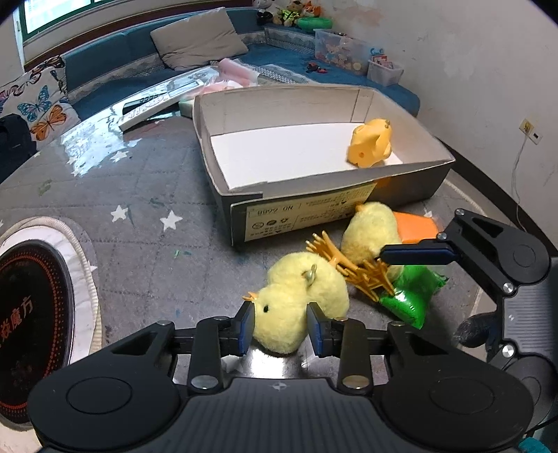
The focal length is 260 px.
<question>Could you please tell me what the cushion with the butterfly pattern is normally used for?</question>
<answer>Resting or leaning on comfortably</answer>
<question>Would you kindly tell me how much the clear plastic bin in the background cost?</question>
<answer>Sorry, the photo can't tell me its price</answer>
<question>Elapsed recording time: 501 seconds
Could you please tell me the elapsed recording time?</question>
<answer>501 seconds</answer>
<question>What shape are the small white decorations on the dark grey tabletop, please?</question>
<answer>Star-shaped</answer>
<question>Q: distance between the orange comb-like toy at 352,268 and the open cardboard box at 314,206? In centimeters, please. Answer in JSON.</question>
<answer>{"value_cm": 6.0}</answer>
